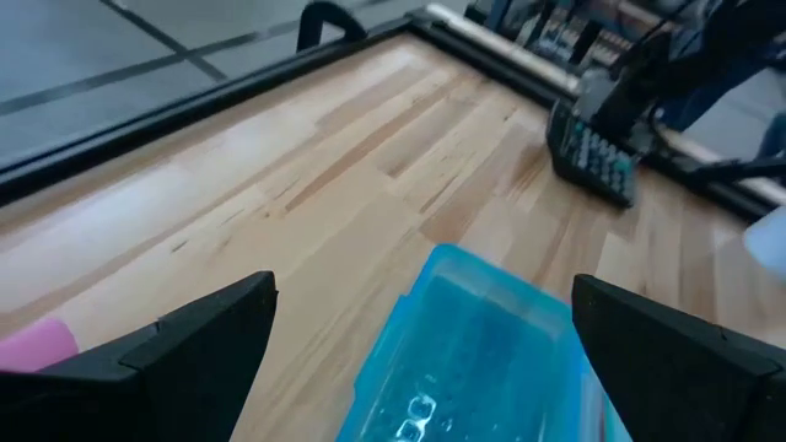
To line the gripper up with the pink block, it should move 6 inches left and 2 inches down.
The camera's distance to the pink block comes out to 7 inches.
